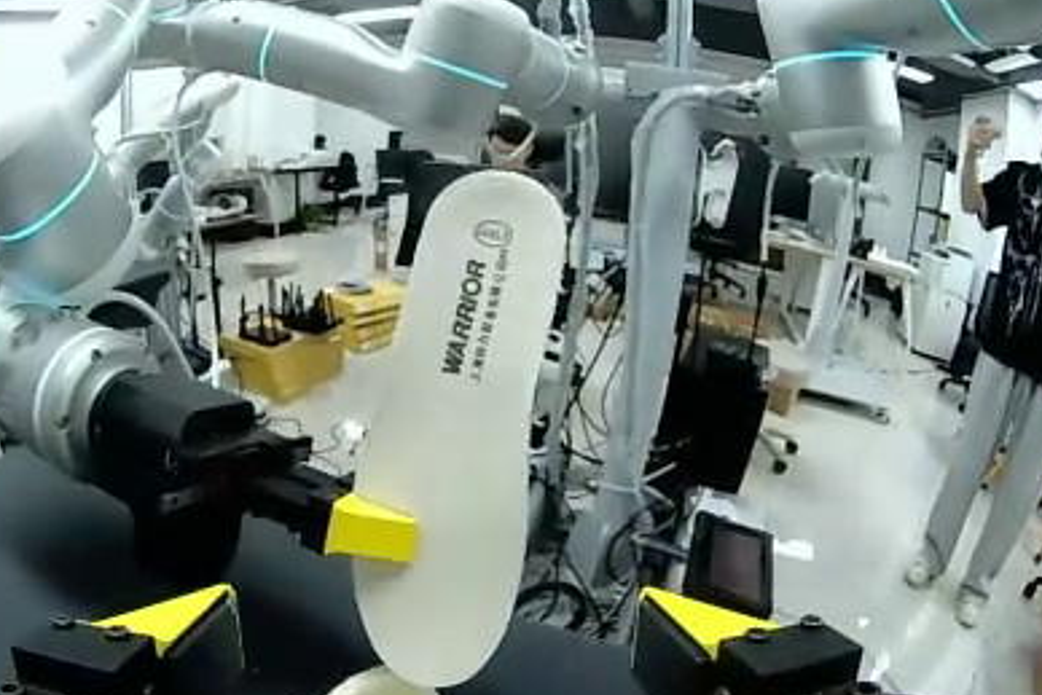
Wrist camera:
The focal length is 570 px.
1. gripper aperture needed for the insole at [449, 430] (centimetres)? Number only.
6.8
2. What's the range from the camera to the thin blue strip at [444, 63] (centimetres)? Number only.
51.2
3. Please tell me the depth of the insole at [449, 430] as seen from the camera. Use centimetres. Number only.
24.4
